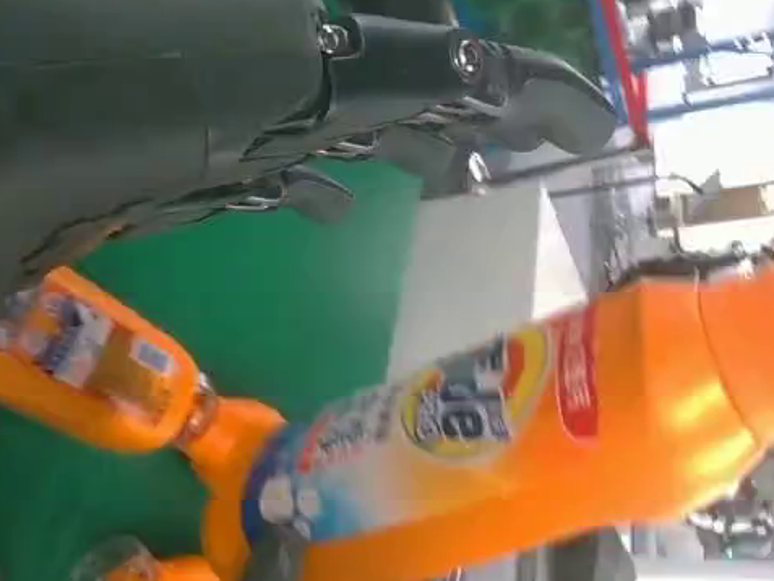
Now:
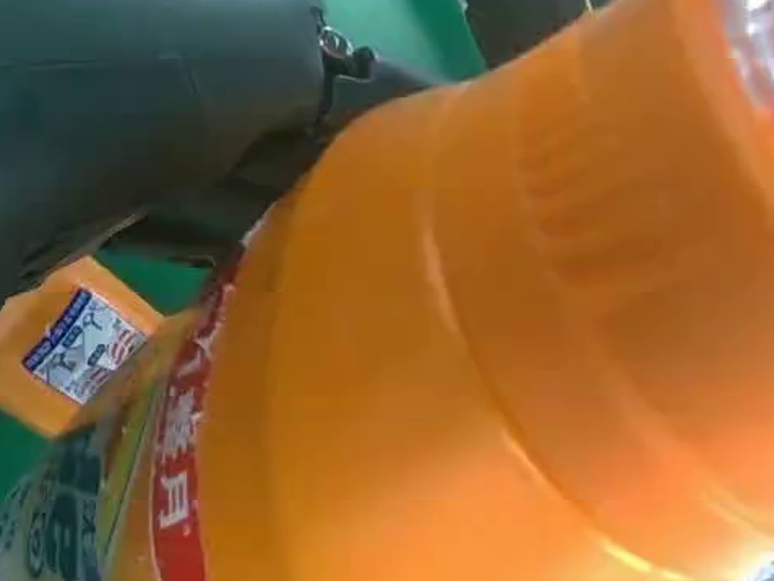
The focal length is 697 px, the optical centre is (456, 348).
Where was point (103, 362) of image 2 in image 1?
hidden
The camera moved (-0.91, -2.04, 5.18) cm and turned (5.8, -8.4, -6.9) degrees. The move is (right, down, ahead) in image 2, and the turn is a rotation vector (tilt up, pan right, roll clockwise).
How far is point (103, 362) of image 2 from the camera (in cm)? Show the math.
Match in image 1: hidden, so can't triangulate
Depth by eye ≈ 32.1 cm
